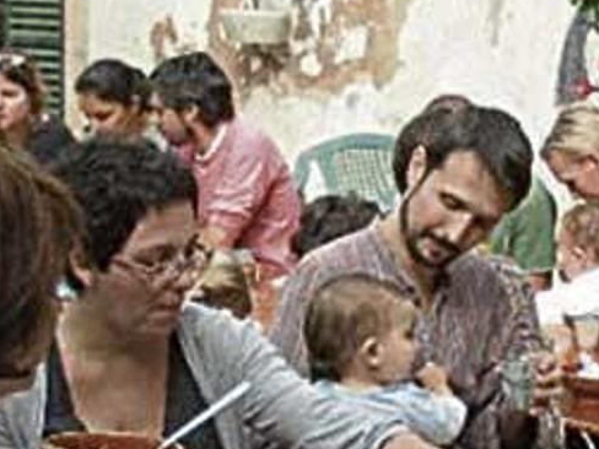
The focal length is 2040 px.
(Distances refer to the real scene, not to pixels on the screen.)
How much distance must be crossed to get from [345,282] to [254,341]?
0.50 meters

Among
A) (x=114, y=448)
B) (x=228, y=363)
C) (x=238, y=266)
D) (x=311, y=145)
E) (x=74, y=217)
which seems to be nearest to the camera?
(x=74, y=217)

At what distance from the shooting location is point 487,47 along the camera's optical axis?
7.07 metres

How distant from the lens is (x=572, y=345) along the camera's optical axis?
4.42 meters

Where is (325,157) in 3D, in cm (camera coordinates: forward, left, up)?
(759, -10, 25)

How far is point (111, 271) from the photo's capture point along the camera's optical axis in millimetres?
2705

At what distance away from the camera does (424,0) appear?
7.30 metres

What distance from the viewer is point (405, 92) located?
739 centimetres

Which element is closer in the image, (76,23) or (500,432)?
(500,432)

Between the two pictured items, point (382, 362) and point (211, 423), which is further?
point (382, 362)

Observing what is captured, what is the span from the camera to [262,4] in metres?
7.93

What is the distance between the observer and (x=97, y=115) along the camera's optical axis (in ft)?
22.0

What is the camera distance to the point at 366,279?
11.1 ft

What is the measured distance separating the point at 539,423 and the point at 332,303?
0.42 m

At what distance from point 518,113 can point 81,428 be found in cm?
446

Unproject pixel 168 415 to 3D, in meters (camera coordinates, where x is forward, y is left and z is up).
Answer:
(2.78, 0.18, -0.26)

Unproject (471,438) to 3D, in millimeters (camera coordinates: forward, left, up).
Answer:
(3443, -290, -360)

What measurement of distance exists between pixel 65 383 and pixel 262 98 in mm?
5302

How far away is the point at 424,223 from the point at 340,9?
13.8 feet

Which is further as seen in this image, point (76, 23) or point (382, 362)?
point (76, 23)

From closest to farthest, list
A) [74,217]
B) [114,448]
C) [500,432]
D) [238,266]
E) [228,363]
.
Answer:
[74,217] → [114,448] → [228,363] → [500,432] → [238,266]

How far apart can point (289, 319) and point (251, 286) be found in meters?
1.82

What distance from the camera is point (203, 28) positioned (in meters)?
8.28
